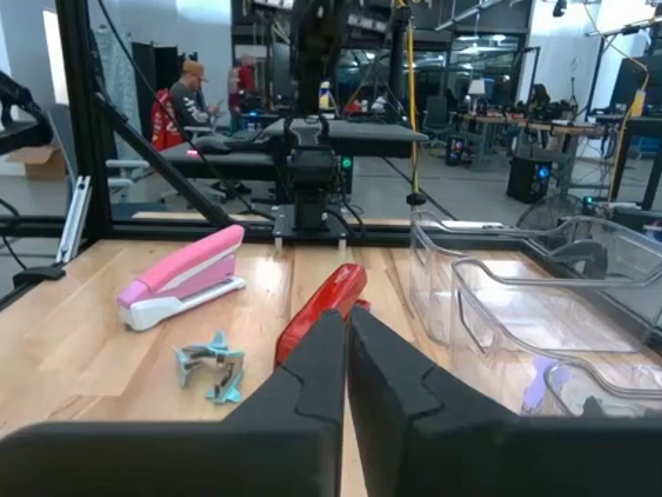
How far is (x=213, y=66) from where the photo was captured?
499.7cm

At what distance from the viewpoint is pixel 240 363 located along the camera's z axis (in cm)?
41.5

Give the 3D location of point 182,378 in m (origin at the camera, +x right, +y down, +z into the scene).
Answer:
(-0.131, 0.115, 0.386)

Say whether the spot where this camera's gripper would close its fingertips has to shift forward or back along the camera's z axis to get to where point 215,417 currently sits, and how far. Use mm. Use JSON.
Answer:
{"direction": "forward", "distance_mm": 240}

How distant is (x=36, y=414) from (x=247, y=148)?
110.1cm

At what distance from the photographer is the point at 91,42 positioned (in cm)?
66.6

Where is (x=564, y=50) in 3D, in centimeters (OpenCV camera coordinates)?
(248.9, -211.2, 491.1)

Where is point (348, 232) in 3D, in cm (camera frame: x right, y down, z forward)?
(2.8, -2.7, 77.0)

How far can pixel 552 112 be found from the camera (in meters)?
4.77

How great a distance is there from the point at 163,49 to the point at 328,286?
5.54 metres

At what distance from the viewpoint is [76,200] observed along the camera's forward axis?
68.3 centimetres

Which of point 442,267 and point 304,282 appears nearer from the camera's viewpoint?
point 442,267

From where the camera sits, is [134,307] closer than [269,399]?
No

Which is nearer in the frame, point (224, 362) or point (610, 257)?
point (224, 362)

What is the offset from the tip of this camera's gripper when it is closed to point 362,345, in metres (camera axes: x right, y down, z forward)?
(0.002, -0.001, -0.024)

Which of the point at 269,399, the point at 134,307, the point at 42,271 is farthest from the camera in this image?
the point at 42,271

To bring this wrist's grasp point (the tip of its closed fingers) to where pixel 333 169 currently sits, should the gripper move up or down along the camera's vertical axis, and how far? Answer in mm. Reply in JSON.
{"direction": "up", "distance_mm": 146}

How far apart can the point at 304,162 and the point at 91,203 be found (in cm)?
35.6

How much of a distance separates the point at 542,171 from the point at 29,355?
500.1 centimetres

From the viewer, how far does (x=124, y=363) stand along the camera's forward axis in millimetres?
411

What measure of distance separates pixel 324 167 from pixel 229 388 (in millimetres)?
425

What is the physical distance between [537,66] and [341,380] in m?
5.77

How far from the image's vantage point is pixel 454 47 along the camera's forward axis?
524.6cm

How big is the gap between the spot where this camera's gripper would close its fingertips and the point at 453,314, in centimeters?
32.2

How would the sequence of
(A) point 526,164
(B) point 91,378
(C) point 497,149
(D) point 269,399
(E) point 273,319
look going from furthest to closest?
(C) point 497,149 → (A) point 526,164 → (E) point 273,319 → (B) point 91,378 → (D) point 269,399

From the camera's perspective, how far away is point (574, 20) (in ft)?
15.77

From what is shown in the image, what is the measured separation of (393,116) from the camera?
160.8 cm
